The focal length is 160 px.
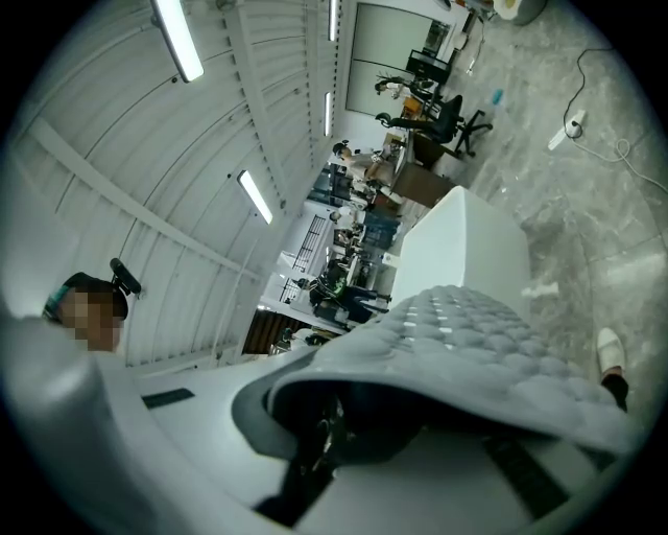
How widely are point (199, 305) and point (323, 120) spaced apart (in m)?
5.091

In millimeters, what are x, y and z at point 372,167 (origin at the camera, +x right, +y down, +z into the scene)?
(467, -1291, 1840)

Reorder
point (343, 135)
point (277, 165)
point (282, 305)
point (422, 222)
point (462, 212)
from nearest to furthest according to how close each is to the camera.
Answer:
point (462, 212)
point (422, 222)
point (277, 165)
point (282, 305)
point (343, 135)

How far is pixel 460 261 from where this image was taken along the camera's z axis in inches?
21.08

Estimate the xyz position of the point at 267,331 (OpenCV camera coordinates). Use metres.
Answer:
(-1.843, 1.763, 3.838)

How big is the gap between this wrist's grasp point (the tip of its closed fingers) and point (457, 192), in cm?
93.9

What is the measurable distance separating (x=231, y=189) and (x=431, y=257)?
2.643 meters

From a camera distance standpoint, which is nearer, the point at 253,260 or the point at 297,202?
the point at 253,260

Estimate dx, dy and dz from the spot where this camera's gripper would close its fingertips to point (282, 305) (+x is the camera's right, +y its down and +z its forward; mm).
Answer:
(-1408, 983, 3813)

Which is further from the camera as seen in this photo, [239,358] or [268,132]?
[239,358]

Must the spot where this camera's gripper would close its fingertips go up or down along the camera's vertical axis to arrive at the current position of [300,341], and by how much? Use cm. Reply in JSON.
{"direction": "down", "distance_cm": 104.5}

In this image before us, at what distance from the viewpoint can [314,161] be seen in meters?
4.409

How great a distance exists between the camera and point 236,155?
1755mm

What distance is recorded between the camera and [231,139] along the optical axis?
60.17 inches

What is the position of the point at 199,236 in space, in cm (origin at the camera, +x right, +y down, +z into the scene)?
(-185.4, -39.9, 172.0)

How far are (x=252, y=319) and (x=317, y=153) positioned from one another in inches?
199.53

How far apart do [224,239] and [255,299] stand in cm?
169.6

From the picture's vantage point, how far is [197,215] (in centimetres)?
157.7

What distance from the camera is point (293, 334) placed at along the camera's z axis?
223.3 cm

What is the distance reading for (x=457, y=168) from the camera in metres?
1.560

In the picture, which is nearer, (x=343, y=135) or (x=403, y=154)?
(x=403, y=154)

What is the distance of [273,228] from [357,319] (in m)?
2.887

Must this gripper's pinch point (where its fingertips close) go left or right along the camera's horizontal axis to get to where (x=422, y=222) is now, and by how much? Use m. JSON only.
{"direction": "right", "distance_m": 0.631}

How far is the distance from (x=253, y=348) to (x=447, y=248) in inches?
184.87

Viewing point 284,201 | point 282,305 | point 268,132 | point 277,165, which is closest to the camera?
point 268,132

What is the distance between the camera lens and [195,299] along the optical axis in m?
1.914

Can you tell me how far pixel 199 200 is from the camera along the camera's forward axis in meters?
1.517
